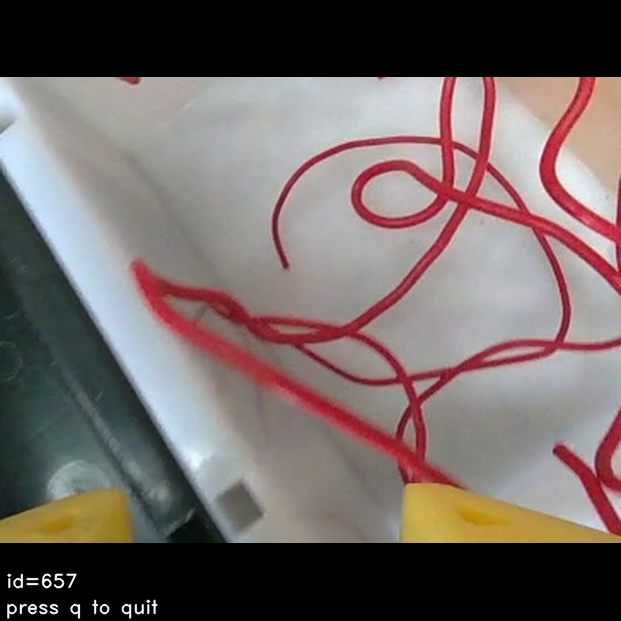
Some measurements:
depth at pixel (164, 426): 4.4in
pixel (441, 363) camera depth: 7.2in
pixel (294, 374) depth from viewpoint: 7.5in
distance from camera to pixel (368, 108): 7.7in
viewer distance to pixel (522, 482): 6.9in
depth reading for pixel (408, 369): 7.3in
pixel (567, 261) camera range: 7.1in
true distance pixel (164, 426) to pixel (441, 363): 3.6in
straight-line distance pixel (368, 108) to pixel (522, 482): 4.4in
